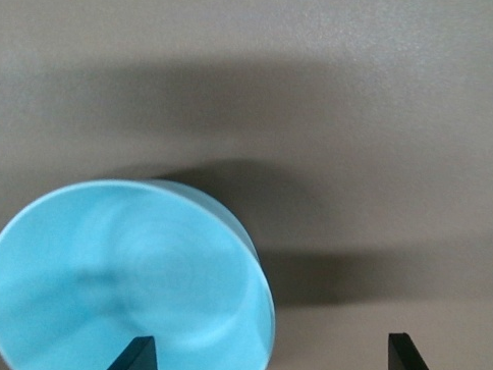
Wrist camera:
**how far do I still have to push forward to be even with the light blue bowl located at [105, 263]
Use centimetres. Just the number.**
4.0

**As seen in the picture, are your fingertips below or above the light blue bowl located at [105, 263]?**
below

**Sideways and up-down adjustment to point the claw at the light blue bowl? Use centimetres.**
left 8.8, up 2.3

